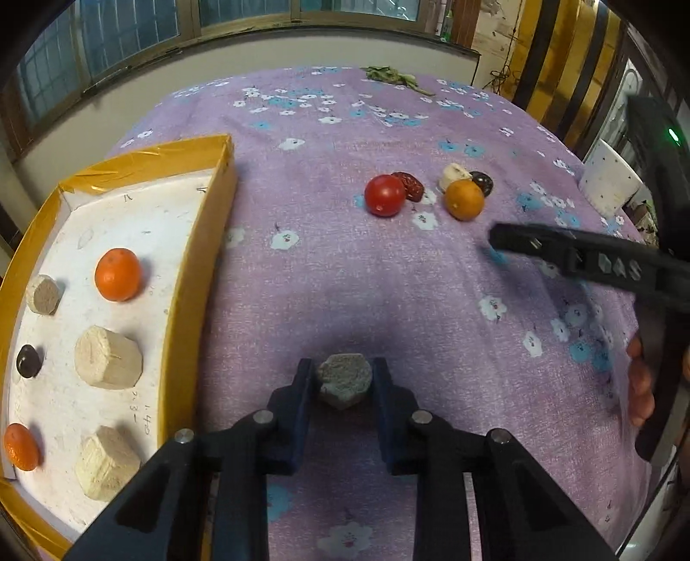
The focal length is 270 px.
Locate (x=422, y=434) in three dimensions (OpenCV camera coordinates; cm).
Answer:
(2.5, 4.1, 7.0)

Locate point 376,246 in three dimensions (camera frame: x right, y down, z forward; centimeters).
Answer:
(2.3, -3.3, 16.9)

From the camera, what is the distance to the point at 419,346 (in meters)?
0.137

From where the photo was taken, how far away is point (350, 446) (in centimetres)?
10.9

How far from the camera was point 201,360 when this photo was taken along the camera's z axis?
0.126 meters

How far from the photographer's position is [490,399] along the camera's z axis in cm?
12.2

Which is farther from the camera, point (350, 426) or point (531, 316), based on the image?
point (531, 316)

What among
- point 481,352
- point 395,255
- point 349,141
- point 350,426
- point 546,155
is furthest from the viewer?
point 546,155

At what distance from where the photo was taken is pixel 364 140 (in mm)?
238

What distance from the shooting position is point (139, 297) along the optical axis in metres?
0.136

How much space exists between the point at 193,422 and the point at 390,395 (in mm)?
91

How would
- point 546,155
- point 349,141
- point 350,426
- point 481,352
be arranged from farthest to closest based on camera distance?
1. point 546,155
2. point 349,141
3. point 481,352
4. point 350,426

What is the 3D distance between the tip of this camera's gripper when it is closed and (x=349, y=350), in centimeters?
1.0

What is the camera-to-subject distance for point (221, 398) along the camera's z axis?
0.116 meters

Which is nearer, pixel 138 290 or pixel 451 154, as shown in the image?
pixel 138 290

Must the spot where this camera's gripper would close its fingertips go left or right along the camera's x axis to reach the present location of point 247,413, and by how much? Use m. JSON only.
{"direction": "left", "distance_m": 0.045}

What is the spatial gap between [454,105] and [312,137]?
12.50 inches

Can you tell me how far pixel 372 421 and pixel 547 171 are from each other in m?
0.416

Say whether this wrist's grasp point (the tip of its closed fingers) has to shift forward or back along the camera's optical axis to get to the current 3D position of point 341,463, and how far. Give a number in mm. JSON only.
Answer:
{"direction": "back", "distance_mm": 25}

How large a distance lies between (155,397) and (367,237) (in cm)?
16.2

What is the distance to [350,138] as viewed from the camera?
24.0 centimetres

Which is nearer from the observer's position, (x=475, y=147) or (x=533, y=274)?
(x=533, y=274)

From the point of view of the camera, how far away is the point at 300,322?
14.0 centimetres

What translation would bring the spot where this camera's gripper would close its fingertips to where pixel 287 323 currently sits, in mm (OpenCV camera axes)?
(-28, -21, 9)

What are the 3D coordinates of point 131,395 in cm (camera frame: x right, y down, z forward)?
(-11.7, 5.5, 10.6)

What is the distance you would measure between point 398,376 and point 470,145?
0.929 feet
